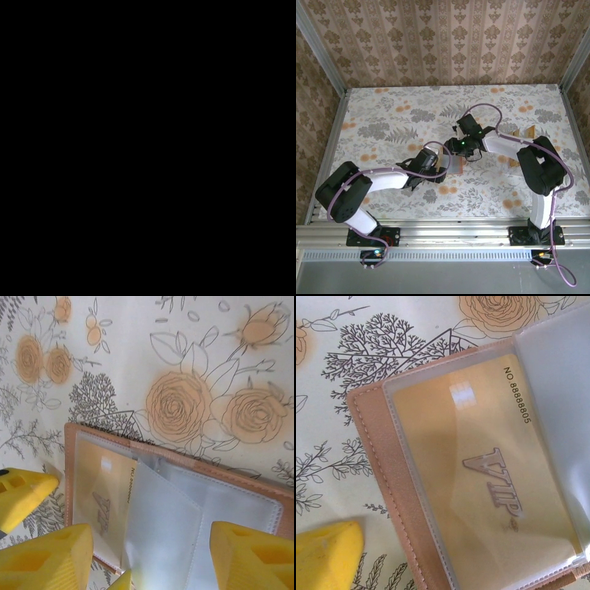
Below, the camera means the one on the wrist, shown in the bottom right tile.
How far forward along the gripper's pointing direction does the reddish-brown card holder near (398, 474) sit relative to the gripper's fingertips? 0.5 in
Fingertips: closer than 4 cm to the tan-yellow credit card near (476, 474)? yes
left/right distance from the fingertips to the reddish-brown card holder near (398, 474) 1.3 in left
